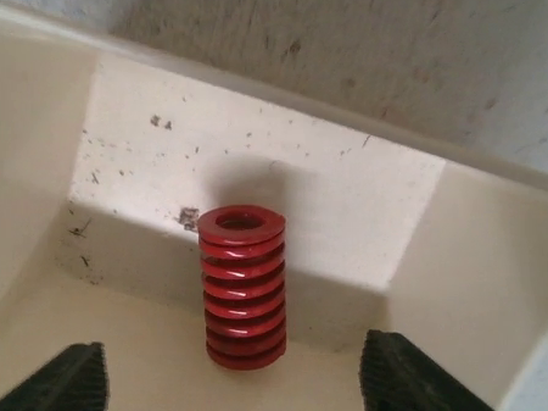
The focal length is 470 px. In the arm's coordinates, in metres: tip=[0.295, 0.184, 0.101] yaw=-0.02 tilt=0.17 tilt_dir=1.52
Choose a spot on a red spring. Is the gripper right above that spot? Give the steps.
Red spring: at (240, 235)
Spot straight below the gripper: (227, 250)
Offset right in the picture ~ 0.004 m
Offset up in the picture ~ 0.005 m
Picture right, in the arm's axes = (cos(yaw), sin(yaw)) = (cos(-0.02), sin(-0.02)) = (1.000, -0.020)
Picture up, in the arm's axes = (-sin(yaw), cos(yaw)) = (0.020, 1.000)
Move = offset right * picture right + offset up * picture up = 0.004 * (1.000, -0.020) + 0.005 * (0.020, 1.000) = (0.004, 0.005) m
Goal = tip + move = (0.295, 0.184) + (0.004, 0.005) = (0.299, 0.189) m
Length of the move = sqrt(0.004**2 + 0.005**2) = 0.006 m
Lined up (within 0.02 m)? 0.006 < 0.02, so yes
